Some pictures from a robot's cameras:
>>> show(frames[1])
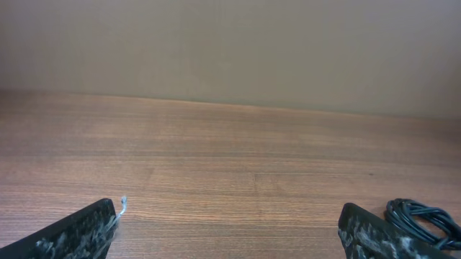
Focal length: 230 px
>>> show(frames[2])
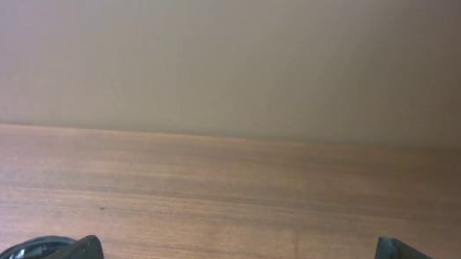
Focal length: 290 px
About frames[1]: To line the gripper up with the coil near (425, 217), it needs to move 11.0 inches right.
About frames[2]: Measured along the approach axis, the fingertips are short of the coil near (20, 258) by 5.5 inches.
